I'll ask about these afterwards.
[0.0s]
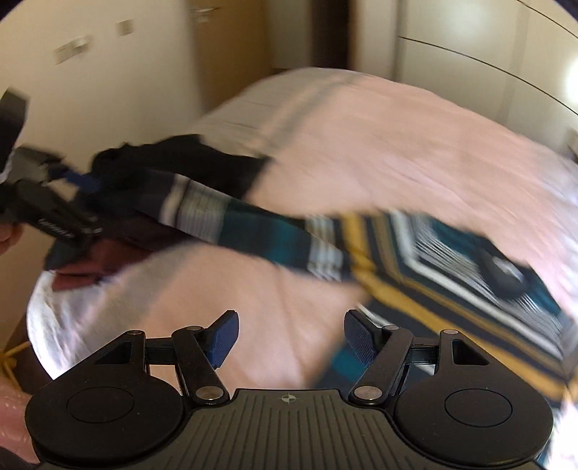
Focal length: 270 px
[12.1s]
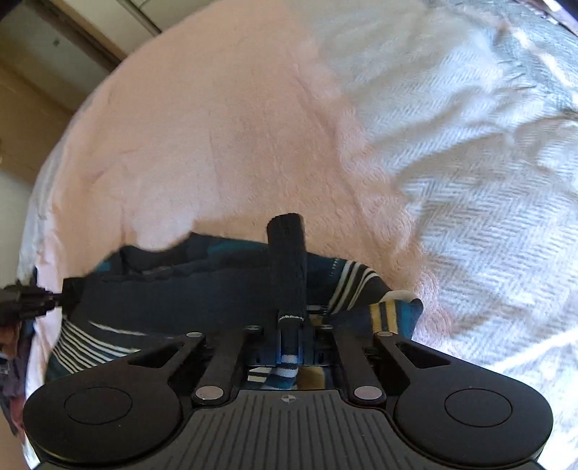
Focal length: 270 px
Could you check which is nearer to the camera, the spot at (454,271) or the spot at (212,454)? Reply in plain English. Between the spot at (212,454) and the spot at (454,271), the nearer to the camera turns out to be the spot at (212,454).
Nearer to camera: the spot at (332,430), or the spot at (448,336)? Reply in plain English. Measured from the camera, the closer of the spot at (332,430) and the spot at (448,336) is the spot at (332,430).
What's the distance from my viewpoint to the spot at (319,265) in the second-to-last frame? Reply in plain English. The camera is separated from the spot at (319,265) in the second-to-last frame by 15.7 inches.
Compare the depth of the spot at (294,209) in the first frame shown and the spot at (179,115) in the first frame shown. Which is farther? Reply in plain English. Between the spot at (294,209) in the first frame shown and the spot at (179,115) in the first frame shown, the greater distance from the camera belongs to the spot at (179,115) in the first frame shown.
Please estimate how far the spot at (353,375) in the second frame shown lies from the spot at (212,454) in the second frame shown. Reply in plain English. The distance of the spot at (353,375) in the second frame shown from the spot at (212,454) in the second frame shown is about 1.6 inches.
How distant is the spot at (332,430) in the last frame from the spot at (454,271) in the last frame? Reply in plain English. The segment joining the spot at (454,271) in the last frame and the spot at (332,430) in the last frame has a length of 8.2 inches.
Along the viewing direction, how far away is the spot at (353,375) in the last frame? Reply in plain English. Measured from the camera, the spot at (353,375) in the last frame is 2.5 inches away.
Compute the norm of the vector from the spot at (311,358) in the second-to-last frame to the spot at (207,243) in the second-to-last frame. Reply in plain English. The distance separating the spot at (311,358) in the second-to-last frame and the spot at (207,243) in the second-to-last frame is roughly 9.5 inches.
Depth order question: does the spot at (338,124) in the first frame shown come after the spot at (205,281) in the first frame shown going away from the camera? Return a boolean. true
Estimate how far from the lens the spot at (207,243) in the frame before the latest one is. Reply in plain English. The z-distance from the camera to the spot at (207,243) in the frame before the latest one is 16.8 inches.
